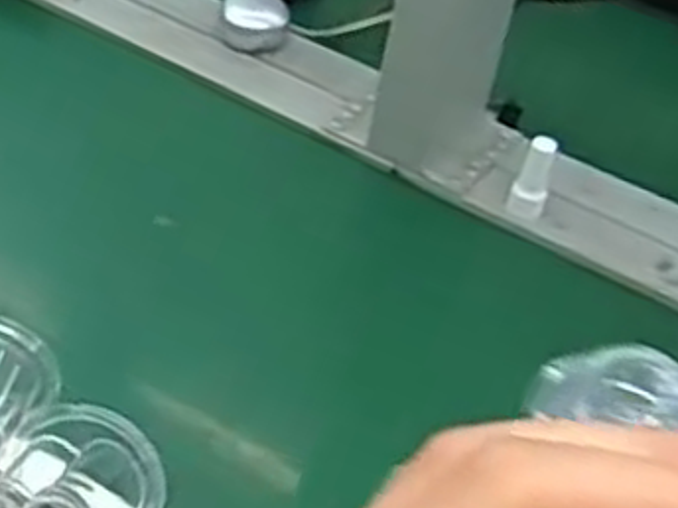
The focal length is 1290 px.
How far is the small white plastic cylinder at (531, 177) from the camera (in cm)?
75.0
